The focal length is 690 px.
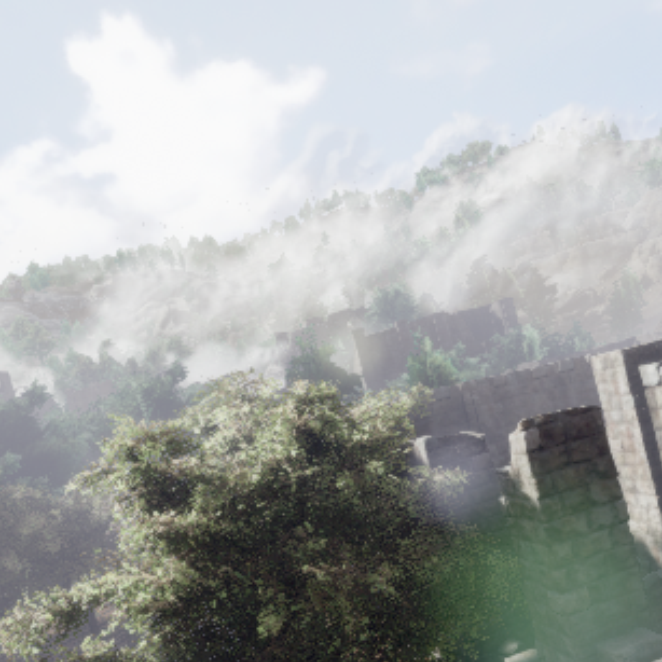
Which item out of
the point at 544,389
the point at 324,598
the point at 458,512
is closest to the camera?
the point at 324,598

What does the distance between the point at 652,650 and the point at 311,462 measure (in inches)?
222

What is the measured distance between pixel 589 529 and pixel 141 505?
21.9 feet

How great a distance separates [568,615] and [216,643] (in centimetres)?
483

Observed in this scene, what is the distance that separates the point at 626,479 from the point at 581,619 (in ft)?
24.2

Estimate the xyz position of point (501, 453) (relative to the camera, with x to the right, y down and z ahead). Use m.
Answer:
(6.26, 4.55, 24.12)

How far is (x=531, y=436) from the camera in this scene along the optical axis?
30.5 feet

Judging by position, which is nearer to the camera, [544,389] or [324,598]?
[324,598]

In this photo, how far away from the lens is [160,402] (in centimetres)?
5415

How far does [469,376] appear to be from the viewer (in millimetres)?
66477

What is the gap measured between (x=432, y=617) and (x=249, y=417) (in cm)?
632

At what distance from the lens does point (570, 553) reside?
914cm

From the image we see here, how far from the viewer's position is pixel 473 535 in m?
10.5

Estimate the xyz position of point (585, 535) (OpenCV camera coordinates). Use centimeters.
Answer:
(364, 294, 923)

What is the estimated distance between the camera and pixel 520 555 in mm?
10131

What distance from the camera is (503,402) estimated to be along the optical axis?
2511 cm

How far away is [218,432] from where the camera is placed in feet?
50.8

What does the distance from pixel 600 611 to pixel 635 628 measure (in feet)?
1.95

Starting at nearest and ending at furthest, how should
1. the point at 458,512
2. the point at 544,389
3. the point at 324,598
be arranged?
the point at 324,598 < the point at 458,512 < the point at 544,389

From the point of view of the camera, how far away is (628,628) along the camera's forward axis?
911cm

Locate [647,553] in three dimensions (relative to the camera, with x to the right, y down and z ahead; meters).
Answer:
(7.50, 5.27, 15.12)
